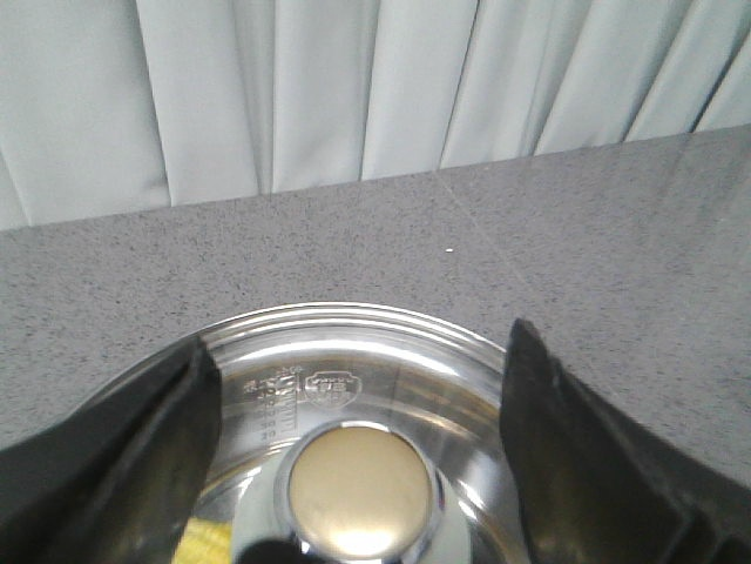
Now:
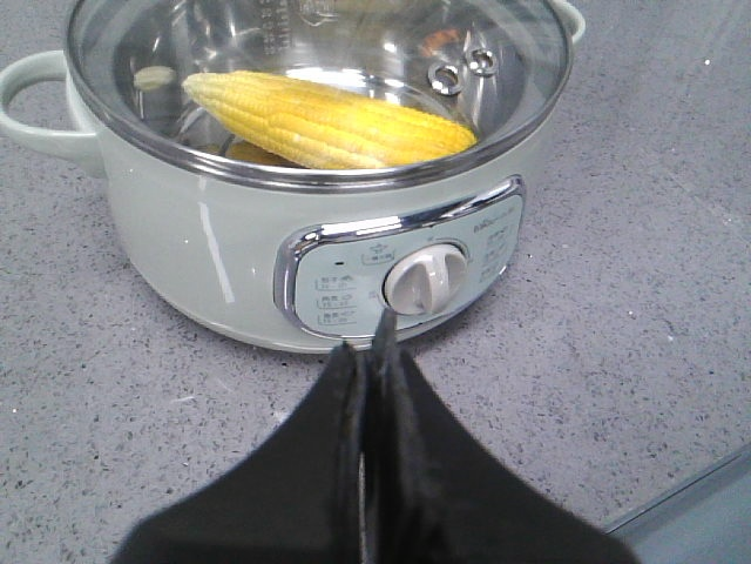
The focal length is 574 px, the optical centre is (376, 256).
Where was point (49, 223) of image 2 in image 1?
out of view
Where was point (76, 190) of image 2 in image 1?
out of view
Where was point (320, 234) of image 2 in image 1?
out of view
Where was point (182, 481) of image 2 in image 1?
out of view
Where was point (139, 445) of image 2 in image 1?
out of view
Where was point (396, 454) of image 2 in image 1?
on the gripper
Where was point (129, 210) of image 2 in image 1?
out of view
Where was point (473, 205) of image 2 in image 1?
out of view
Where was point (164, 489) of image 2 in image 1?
out of view
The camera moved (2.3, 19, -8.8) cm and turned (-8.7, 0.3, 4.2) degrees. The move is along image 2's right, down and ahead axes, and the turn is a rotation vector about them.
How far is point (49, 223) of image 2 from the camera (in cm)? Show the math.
Same point in image 1: out of view, so can't triangulate
Depth by eye ~ 36.8 cm
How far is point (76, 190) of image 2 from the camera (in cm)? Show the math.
Same point in image 1: out of view, so can't triangulate
Depth by eye ~ 39.0 cm
